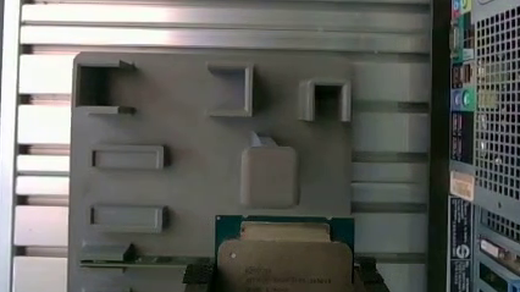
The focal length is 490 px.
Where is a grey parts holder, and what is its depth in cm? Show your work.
Position in the image: (187, 139)
Endpoints: (71, 184), (349, 190)
Size in pixels = sqrt((349 - 71)**2 + (190 - 184)**2) = 278 px
Actual size ~ 21.6 cm
Depth = focal length * actual size / size in pixels = 490 * 21.6 / 278 = 38.1 cm
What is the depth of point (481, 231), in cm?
34.8
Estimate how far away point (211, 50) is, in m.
0.386
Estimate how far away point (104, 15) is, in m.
0.387
